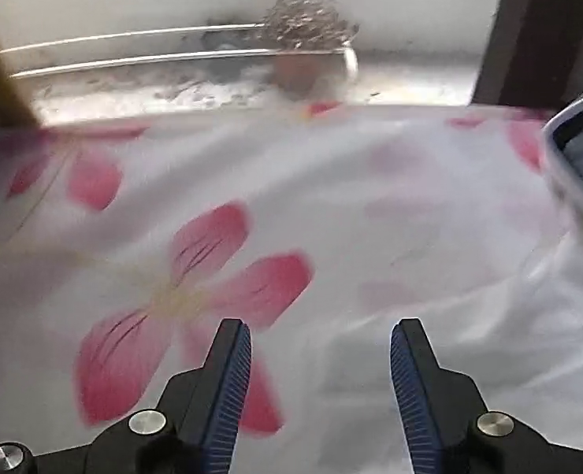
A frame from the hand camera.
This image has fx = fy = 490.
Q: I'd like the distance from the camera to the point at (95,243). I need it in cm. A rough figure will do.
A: 20 cm.
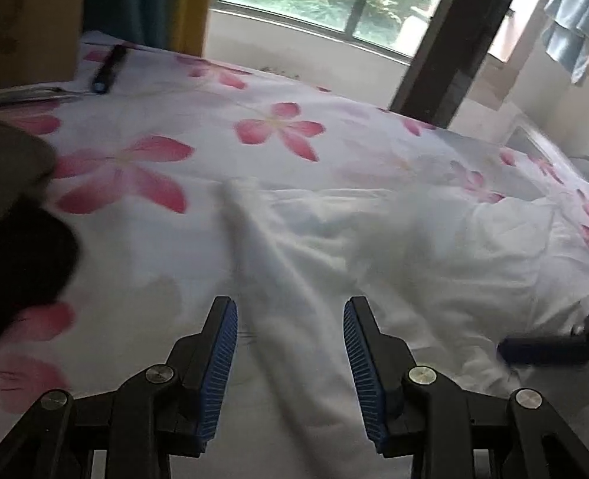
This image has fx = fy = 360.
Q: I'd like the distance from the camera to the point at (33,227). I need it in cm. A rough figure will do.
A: 15 cm.
